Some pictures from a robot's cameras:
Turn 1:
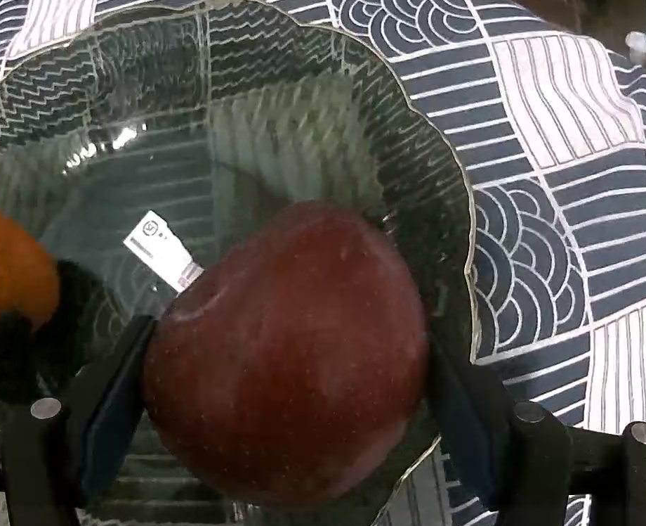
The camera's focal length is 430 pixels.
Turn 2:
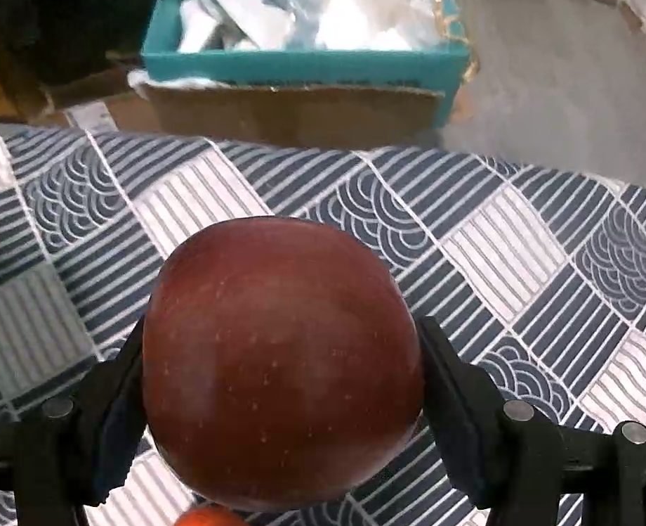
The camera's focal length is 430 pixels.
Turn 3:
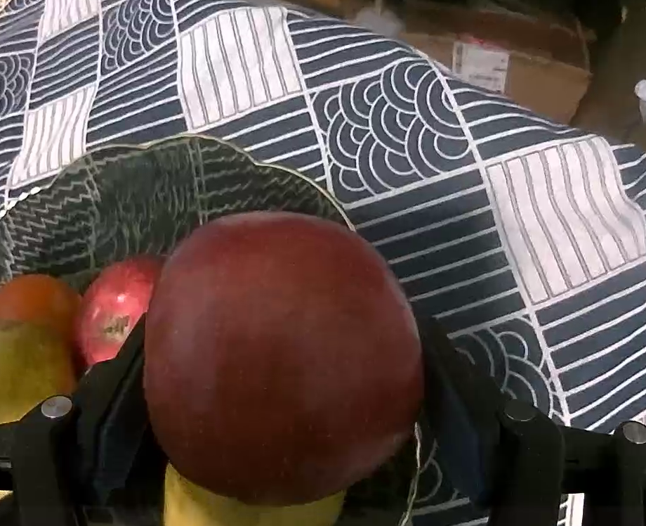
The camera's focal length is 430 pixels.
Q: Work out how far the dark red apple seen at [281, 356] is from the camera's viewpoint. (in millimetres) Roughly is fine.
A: 72
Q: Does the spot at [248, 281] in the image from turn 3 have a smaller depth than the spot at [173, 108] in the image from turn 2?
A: Yes
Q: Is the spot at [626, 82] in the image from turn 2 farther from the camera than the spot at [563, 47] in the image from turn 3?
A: Yes
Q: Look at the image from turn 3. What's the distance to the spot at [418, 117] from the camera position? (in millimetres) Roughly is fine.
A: 205
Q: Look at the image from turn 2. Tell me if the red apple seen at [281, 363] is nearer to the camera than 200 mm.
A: Yes
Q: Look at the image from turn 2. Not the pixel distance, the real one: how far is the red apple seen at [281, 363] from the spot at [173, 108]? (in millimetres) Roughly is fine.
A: 447
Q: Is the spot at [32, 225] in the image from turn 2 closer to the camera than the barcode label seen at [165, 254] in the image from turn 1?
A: No
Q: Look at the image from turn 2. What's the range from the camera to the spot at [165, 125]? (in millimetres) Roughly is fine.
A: 474
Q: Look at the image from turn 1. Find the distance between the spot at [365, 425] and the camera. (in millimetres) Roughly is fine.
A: 83
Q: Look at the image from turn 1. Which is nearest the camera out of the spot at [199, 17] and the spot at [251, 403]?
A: spot at [251, 403]
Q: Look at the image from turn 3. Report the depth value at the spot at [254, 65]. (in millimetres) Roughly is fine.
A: 231
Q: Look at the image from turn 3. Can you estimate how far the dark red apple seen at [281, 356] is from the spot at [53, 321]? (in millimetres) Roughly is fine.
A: 147
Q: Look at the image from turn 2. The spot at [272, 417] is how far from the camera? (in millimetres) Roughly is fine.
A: 72
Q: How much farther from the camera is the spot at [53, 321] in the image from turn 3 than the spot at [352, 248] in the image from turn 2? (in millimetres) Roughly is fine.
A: 76
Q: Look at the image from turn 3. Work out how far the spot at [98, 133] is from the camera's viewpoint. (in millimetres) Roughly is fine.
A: 242
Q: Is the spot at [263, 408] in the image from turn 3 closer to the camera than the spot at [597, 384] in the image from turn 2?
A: Yes
